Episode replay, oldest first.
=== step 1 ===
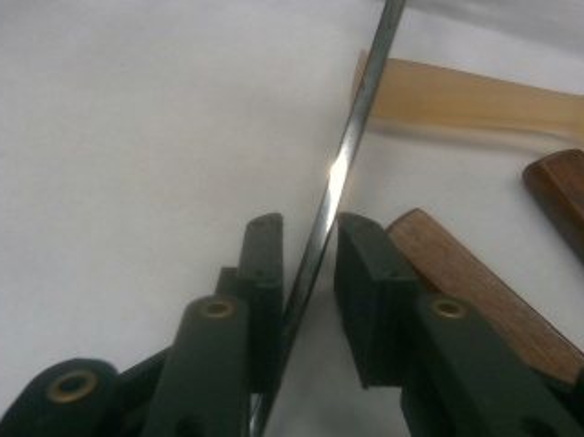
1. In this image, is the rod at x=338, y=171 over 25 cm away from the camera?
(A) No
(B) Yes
A
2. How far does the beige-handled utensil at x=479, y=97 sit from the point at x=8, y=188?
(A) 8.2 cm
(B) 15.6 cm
B
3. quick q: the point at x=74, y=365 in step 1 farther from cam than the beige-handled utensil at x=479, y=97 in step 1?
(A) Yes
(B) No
B
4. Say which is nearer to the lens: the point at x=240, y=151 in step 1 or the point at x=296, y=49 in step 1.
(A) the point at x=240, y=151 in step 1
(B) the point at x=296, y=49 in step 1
A
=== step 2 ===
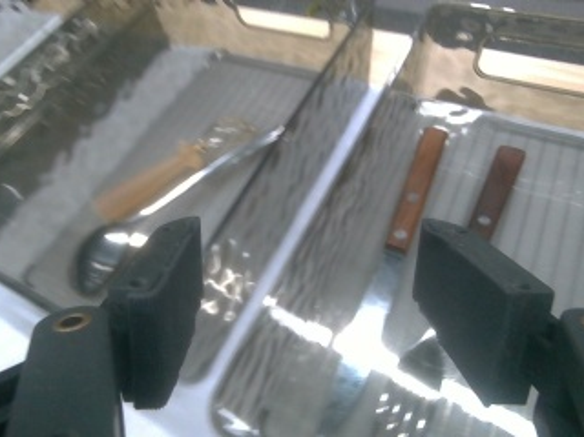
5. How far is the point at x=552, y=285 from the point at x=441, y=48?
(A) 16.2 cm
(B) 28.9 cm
A
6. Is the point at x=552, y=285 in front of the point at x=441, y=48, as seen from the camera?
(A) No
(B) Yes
B
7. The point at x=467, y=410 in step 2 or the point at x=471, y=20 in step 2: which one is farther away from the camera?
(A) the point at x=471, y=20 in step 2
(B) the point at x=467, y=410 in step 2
A
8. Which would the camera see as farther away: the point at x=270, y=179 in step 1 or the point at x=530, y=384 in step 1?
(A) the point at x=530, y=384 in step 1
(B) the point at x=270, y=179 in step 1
B
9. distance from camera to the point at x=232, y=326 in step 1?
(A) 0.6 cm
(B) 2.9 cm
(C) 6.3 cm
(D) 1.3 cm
C
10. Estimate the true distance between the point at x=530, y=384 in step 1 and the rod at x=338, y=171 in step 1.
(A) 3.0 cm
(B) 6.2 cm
B
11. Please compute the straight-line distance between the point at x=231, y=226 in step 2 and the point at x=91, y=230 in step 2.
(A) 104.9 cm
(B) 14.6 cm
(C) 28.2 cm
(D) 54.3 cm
B
